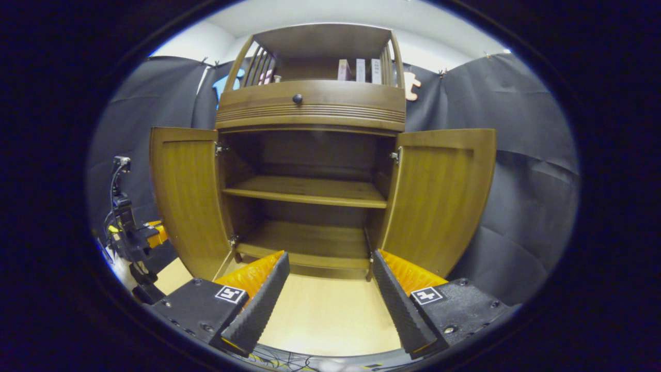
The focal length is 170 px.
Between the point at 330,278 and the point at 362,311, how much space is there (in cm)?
19.5

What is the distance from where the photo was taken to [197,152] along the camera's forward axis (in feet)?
0.999

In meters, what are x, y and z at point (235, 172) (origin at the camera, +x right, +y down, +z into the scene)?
(-0.332, -0.067, 0.495)

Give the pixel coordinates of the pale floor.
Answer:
(320, 315)

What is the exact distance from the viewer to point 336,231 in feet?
2.417

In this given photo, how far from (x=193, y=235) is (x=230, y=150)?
1.043ft

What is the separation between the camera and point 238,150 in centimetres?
50.0

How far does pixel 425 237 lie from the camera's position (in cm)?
25.5

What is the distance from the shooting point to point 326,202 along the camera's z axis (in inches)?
16.98

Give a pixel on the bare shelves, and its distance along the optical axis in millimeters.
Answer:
(310, 191), 489 millimeters

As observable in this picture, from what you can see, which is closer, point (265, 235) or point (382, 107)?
point (382, 107)

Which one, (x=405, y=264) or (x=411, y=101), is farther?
(x=411, y=101)

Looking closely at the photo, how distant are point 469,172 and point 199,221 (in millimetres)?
574

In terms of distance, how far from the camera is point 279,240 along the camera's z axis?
2.024 ft

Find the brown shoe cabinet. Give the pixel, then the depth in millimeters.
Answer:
[310, 106], 344 millimeters

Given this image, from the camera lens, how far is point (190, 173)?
0.293 m

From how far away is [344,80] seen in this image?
463mm

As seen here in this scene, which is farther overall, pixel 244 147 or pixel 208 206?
pixel 244 147

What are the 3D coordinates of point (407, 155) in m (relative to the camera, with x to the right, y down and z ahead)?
(0.169, -0.087, 0.331)

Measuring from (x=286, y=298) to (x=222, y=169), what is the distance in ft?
1.661
